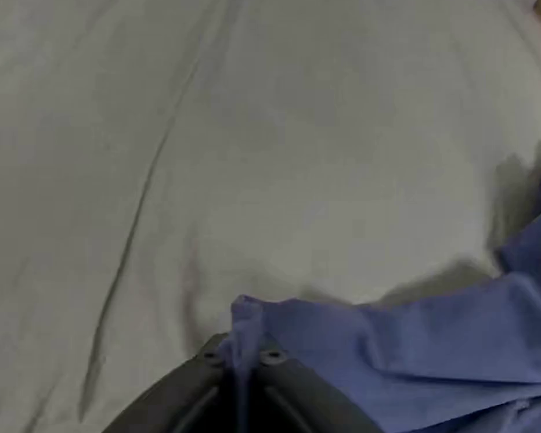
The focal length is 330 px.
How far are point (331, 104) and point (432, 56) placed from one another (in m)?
0.18

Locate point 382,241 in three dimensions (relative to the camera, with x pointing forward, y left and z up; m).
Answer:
(0.207, -0.073, -0.017)

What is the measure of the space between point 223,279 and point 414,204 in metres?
0.14

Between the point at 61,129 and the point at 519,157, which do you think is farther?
the point at 519,157

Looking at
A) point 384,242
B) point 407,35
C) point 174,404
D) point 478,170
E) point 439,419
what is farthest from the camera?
point 407,35

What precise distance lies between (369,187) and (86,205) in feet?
0.62

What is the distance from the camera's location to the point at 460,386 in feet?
0.52

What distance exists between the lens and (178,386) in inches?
3.12

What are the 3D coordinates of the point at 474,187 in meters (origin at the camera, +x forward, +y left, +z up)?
(0.244, -0.171, 0.023)

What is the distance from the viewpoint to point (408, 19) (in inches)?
14.43

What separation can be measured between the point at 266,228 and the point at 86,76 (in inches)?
7.95

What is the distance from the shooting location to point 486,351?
0.16 m

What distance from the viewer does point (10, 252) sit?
162 mm

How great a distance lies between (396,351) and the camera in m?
0.16

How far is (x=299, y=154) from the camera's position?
0.23 metres

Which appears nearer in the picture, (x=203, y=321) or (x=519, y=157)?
(x=203, y=321)

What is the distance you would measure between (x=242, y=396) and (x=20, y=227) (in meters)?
0.18

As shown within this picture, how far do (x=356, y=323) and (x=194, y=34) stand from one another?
27.9 cm

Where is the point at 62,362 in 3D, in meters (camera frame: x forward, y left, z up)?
(0.142, 0.109, -0.080)

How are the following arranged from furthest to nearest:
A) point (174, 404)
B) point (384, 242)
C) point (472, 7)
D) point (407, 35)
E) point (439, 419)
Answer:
point (472, 7) → point (407, 35) → point (384, 242) → point (439, 419) → point (174, 404)

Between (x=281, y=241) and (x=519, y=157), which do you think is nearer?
(x=281, y=241)

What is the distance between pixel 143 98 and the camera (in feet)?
0.76

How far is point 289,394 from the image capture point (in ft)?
0.25
